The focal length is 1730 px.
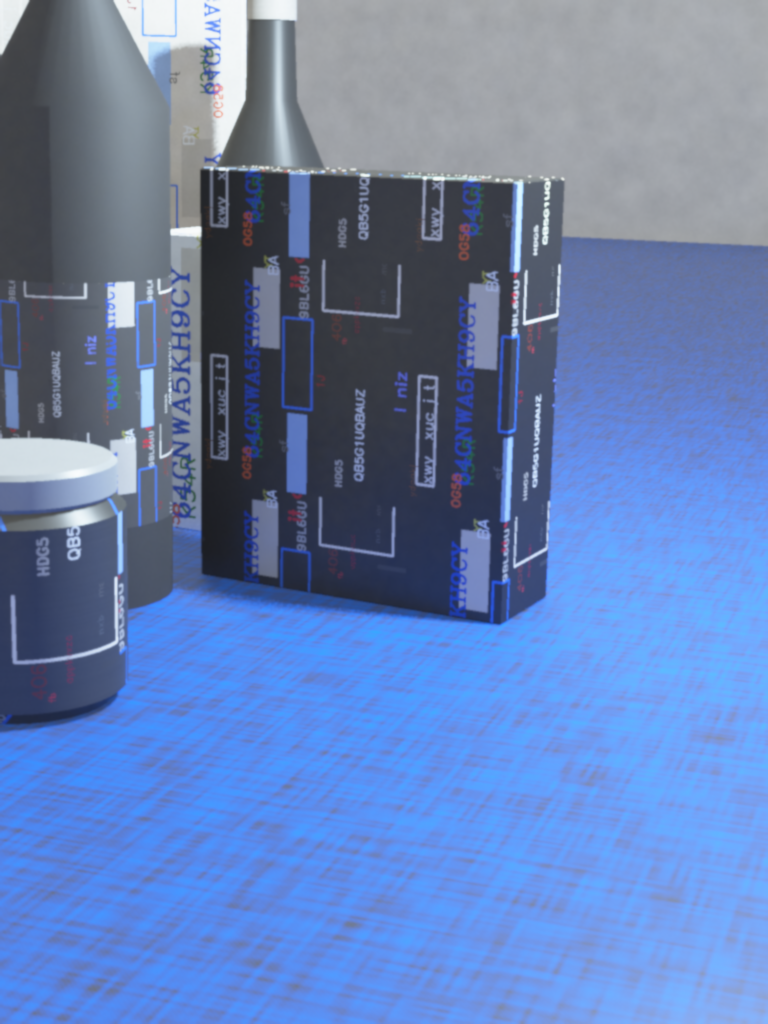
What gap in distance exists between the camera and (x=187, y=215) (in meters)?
1.145

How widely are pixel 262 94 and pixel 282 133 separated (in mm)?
27

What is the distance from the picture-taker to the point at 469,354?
78.8 cm

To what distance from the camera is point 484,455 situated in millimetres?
794

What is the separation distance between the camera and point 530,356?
0.799 meters

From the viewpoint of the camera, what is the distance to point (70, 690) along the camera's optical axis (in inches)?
26.22

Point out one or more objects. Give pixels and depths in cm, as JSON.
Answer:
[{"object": "box", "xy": [380, 384], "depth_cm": 81.3}]

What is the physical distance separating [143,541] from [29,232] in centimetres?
15.3

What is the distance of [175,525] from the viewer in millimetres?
977

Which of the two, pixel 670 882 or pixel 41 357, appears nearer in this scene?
pixel 670 882

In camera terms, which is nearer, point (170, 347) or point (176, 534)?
point (170, 347)

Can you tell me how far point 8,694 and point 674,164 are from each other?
2.670 metres

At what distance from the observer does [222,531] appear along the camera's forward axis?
87.1 cm

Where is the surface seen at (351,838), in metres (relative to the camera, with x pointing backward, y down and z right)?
(-0.571, 0.108, -0.011)

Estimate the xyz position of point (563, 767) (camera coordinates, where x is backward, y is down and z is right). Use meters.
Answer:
(-0.636, 0.094, 0.066)

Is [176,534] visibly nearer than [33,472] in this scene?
No

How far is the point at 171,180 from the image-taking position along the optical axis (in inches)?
44.83

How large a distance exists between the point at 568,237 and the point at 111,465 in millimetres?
2630
